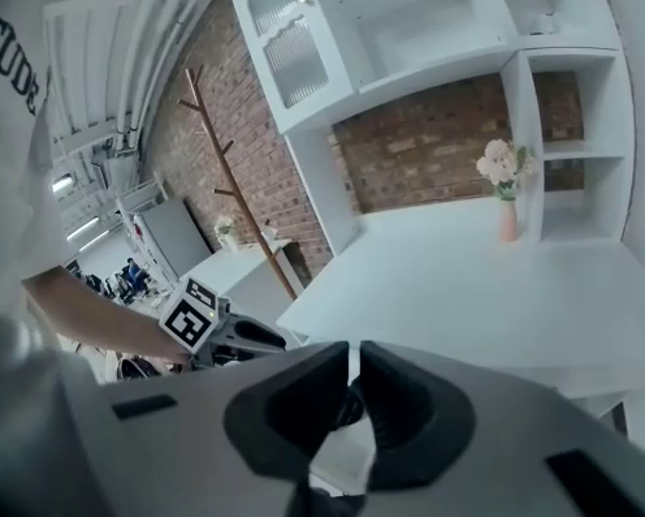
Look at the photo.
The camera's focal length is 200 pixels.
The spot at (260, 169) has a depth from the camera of 45.8 inches.
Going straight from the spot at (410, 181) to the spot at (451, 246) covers 13.9 inches.
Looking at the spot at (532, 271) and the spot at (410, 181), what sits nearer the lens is the spot at (532, 271).
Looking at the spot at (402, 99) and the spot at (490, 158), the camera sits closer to the spot at (490, 158).
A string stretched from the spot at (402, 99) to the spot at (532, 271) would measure 27.9 inches.
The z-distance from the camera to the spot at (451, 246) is 20.9 inches.
